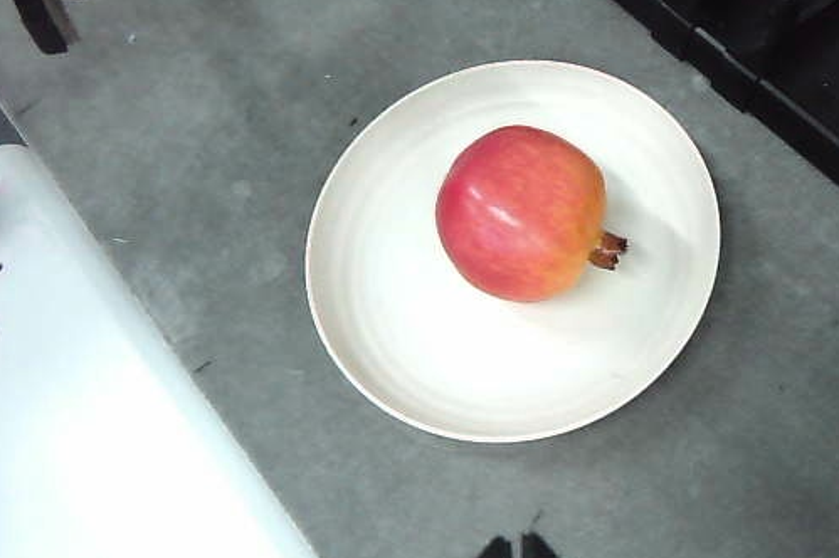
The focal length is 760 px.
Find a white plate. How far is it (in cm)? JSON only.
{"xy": [463, 363], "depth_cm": 37.4}
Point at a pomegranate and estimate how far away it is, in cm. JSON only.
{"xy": [520, 205], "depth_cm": 31.1}
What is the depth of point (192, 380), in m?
0.393
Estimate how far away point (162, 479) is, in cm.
37.5
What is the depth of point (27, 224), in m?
0.429
